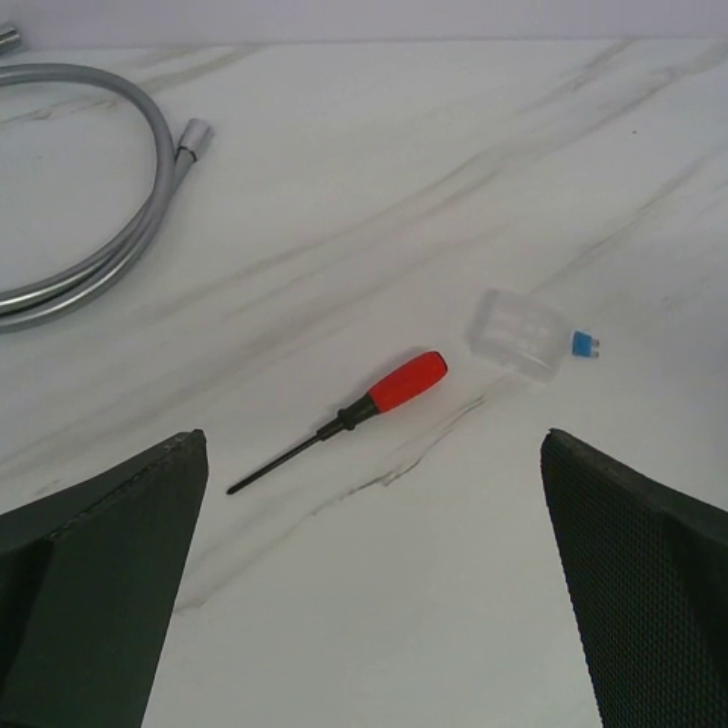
1. How far past the fingertips, in the pointing direction, is the blue fuse? Tell me briefly.
Roughly 8.3 inches.
2. Exercise: find the lateral displacement from the fingertips to the red-handled screwdriver. Answer in a sentence.
I'd say 1.6 inches to the right.
3. How far in the gripper's pointing direction does the red-handled screwdriver lie beyond the fingertips? Tell me briefly.
Estimated 6.8 inches.
4. How far laterally do the gripper fingers have to travel to be aligned with the blue fuse? Tell me briefly.
Maybe 6.4 inches to the right.
